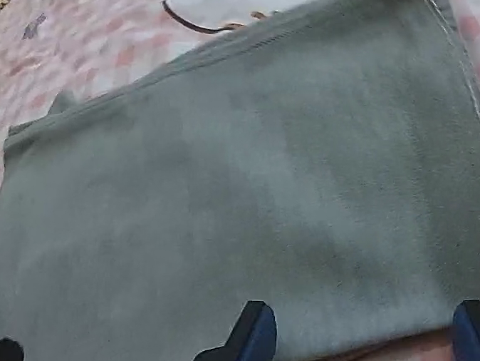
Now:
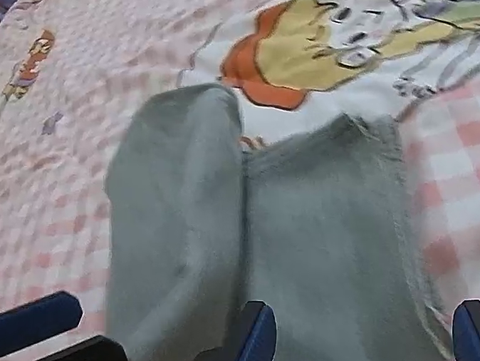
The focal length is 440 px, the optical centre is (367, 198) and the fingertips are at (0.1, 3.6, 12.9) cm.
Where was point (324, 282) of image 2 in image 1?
[370, 170]
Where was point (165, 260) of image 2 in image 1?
[162, 152]
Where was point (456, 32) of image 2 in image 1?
out of view
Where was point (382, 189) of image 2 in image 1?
[446, 56]
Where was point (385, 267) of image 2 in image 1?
[454, 149]
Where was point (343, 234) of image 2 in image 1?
[395, 110]
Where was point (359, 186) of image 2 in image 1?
[413, 53]
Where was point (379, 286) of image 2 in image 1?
[445, 174]
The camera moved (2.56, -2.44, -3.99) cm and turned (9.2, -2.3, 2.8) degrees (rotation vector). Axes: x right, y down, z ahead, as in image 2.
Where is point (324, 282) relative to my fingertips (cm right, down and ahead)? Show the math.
In image 1: (370, 170)
Lens distortion: small
Corrected for the turn = (370, 170) rotated by (-9.2, 2.3, -2.8) degrees = (388, 240)
Disparity in x = 388 - 324 = 64 px
Pixels from centre = 388 - 367 = 21 px
Depth = (focal length * move right - pixels from centre * move ahead) / disparity = (440 * 2.56 - 21 * (-3.99)) / 64 = (1126.4 - (-83.79)) / 64 = 1210.19 / 64 = 18.9 cm
Right of the camera = (x - centre x) * depth / focal length = (324 - 367) * 18.9 / 440 = -1.8 cm
Down from the camera = (y - centre y) * depth / focal length = (282 - 198) * 18.9 / 440 = 3.6 cm
Offset = (right, down, depth) - fingertips = (-1.8, 3.6, 18.9) - (0.1, 3.6, 12.9) = (-1.9, 0.0, 6.0) cm
If I closed now, would that point be between the fingertips? no
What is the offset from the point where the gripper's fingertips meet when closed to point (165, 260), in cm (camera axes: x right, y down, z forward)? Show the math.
In image 1: (162, 152)
Lens distortion: too large to triangulate
Estimated depth ≈ 19.4 cm
Right of the camera ≈ -9.7 cm
Down from the camera ≈ 3.0 cm
Offset = (right, down, depth) - fingertips = (-9.7, 3.0, 19.4) - (0.1, 3.6, 12.9) = (-9.8, -0.6, 6.5) cm
If I closed now, would that point be between the fingertips? no
